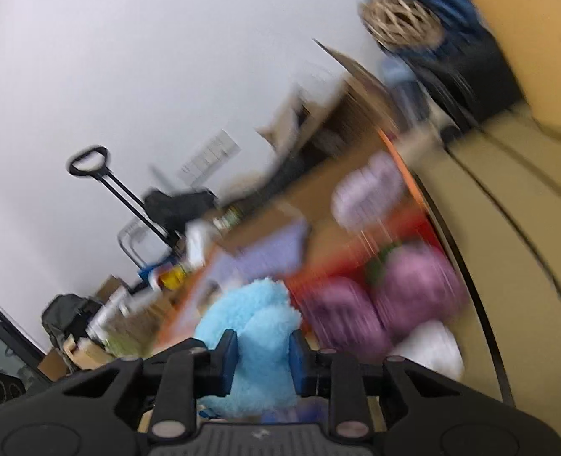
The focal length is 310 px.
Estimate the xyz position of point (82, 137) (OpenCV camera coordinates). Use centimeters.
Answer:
(-81.7, -40.5, 108.5)

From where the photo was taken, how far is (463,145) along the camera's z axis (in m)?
0.350

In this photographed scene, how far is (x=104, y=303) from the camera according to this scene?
1.465 m

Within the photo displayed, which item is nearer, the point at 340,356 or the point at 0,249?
the point at 340,356

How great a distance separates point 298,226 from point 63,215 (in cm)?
140.2

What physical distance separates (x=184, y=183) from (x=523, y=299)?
44.20 inches

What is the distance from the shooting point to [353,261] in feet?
0.724

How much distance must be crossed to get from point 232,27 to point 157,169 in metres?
0.596

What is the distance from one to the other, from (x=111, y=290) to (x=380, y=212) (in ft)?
4.989

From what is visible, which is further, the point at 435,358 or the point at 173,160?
the point at 173,160

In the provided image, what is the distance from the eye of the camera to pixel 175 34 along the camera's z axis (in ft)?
2.782

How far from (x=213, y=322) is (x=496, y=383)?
0.526 feet

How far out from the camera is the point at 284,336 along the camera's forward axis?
0.426 ft

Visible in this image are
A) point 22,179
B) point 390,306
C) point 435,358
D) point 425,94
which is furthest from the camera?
point 22,179

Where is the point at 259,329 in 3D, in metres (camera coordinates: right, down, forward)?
(-0.009, 0.044, 0.130)

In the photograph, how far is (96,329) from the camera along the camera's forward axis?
0.540m

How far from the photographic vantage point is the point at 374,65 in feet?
2.646

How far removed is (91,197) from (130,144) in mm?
364

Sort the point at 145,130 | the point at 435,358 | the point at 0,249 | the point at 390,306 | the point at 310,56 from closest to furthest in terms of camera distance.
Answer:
the point at 435,358 < the point at 390,306 < the point at 310,56 < the point at 145,130 < the point at 0,249

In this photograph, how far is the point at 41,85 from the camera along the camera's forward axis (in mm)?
970

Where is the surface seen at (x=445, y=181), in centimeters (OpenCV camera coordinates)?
(18.8, -5.7, 32.1)

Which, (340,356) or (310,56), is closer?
(340,356)

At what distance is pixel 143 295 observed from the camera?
57.2cm
